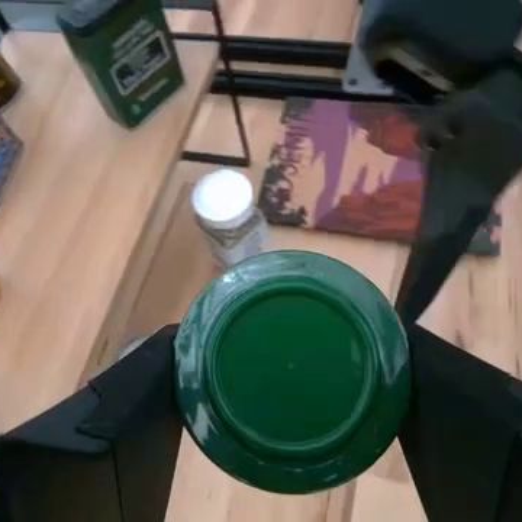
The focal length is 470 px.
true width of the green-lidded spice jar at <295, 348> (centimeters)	4.2
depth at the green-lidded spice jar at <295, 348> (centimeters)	8.5
